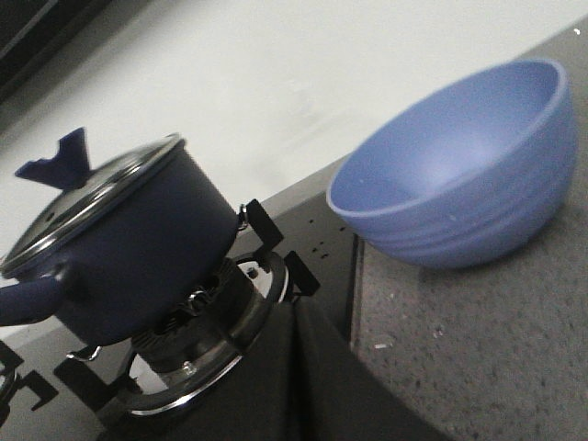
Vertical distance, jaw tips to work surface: 11.0 centimeters
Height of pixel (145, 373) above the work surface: 1.9 centimeters
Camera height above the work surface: 17.3 centimeters
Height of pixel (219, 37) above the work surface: 20.4 centimeters
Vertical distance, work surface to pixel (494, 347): 0.0 centimeters
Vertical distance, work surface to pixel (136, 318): 7.9 centimeters
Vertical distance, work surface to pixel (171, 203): 12.3 centimeters
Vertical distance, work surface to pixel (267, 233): 3.2 centimeters
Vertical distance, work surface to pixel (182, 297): 6.9 centimeters
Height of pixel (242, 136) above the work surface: 9.0 centimeters
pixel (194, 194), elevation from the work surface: 11.6 centimeters
